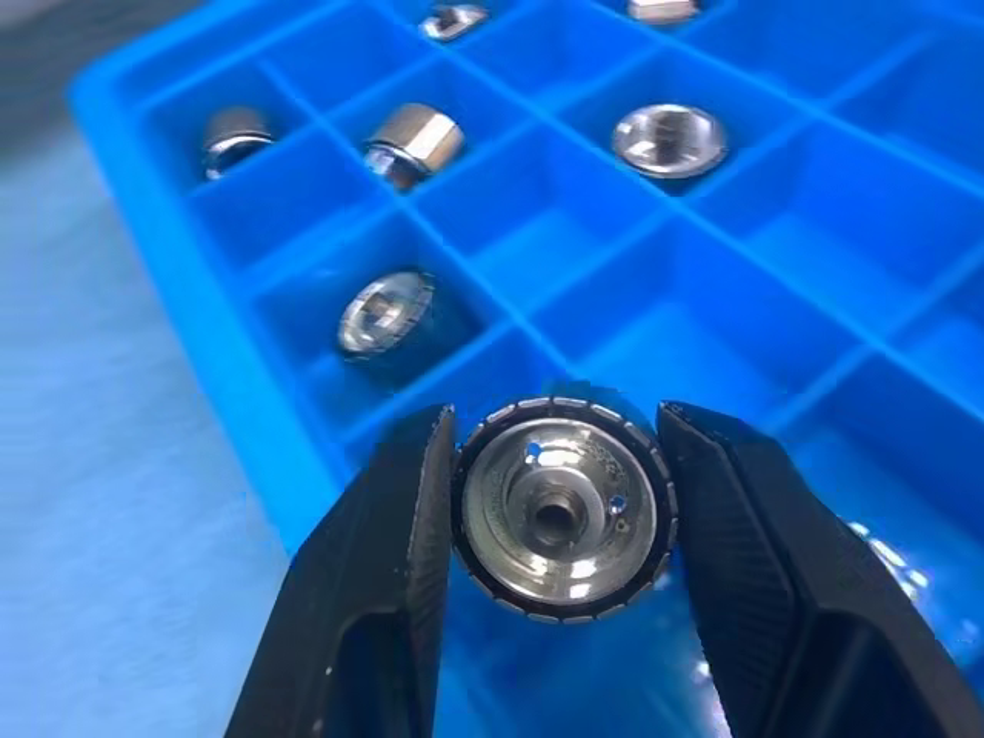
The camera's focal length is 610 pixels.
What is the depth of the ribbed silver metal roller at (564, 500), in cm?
8.8
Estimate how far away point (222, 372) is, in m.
0.140
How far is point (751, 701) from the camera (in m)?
0.064
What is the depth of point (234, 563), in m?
0.170
